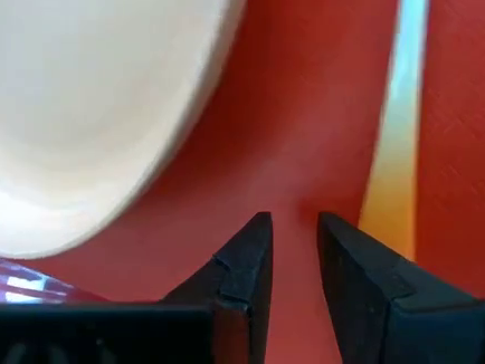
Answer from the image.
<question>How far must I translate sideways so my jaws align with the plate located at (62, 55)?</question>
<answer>9.8 centimetres left</answer>
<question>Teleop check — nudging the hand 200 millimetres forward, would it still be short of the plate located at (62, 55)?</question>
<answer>nope</answer>
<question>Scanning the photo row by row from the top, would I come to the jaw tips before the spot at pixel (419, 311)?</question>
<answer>yep</answer>
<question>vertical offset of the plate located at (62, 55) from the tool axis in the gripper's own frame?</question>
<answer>4.5 centimetres up</answer>
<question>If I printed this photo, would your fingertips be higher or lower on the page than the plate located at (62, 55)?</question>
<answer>lower</answer>
